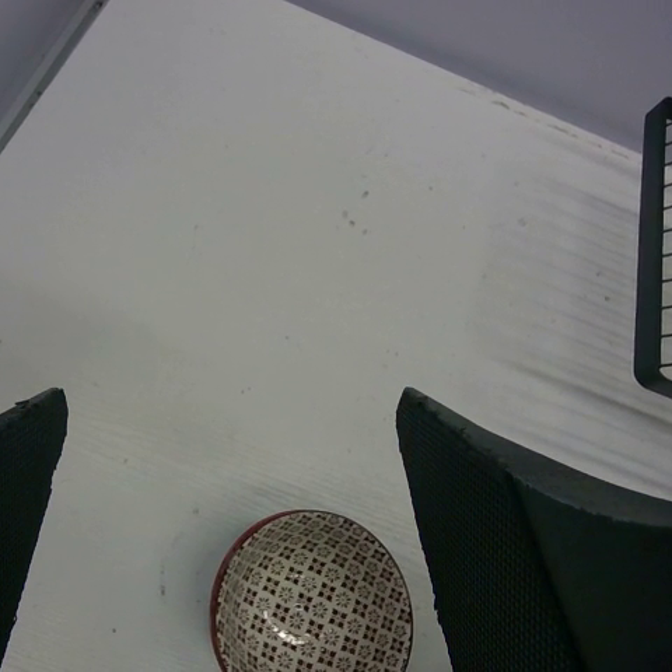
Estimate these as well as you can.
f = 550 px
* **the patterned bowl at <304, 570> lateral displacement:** 41mm to the right
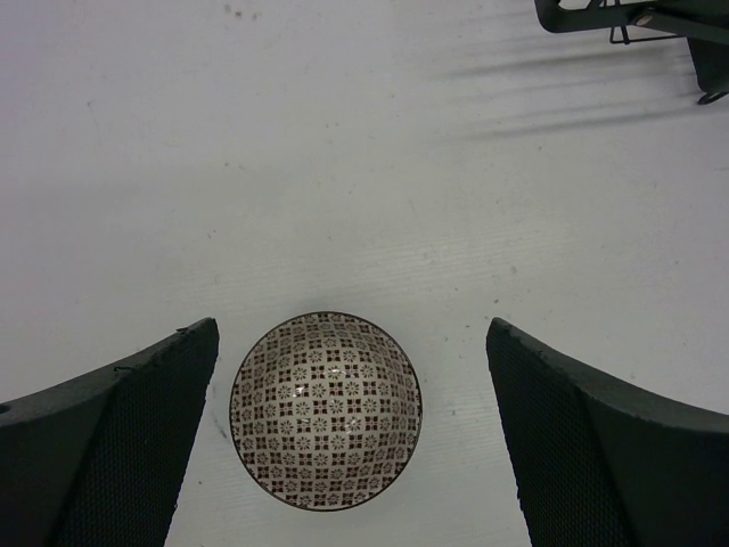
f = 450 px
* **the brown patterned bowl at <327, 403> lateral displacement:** 18mm to the left
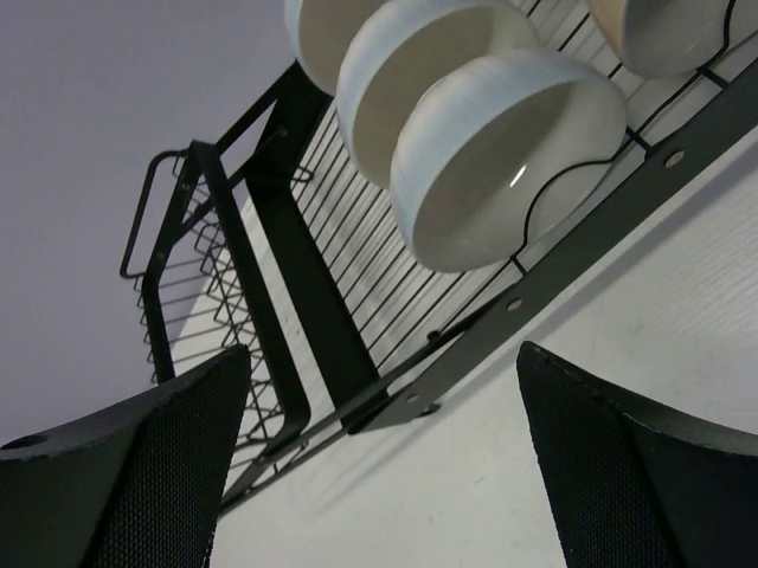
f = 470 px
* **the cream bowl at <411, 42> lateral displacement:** 12mm to the right
